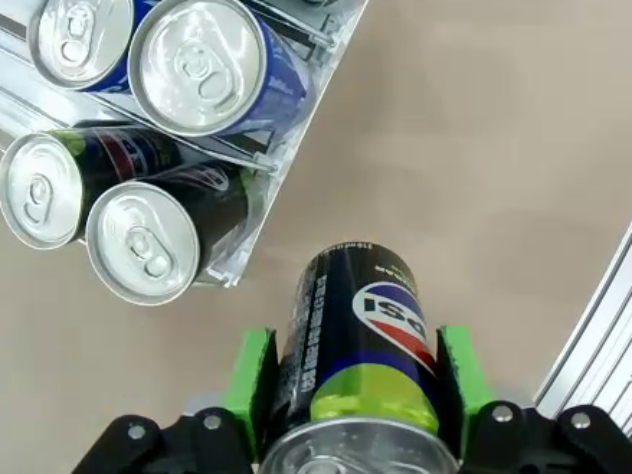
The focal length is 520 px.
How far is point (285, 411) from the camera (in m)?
0.113
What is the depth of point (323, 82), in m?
0.308
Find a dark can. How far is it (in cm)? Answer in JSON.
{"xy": [354, 454], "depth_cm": 10.2}
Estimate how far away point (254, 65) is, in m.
0.173
